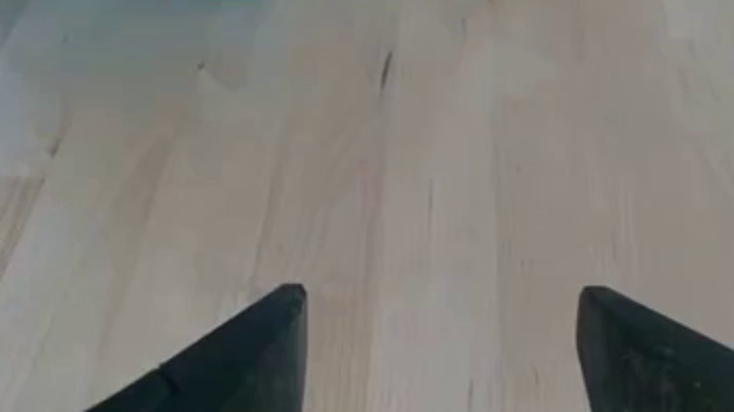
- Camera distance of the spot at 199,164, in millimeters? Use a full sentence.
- Along the camera's viewing axis, the spot at 199,164 is 287 mm out.
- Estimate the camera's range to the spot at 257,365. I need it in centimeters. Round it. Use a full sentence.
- The depth of the spot at 257,365 is 8 cm.
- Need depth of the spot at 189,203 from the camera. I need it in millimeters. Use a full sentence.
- In this image, the depth of the spot at 189,203 is roughly 276 mm.
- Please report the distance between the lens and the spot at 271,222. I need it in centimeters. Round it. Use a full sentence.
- In this image, the depth of the spot at 271,222 is roughly 27 cm.
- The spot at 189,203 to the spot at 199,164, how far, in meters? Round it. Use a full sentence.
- The estimated distance from the spot at 199,164 to the spot at 189,203 is 0.02 m.
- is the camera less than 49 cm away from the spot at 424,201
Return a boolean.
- true
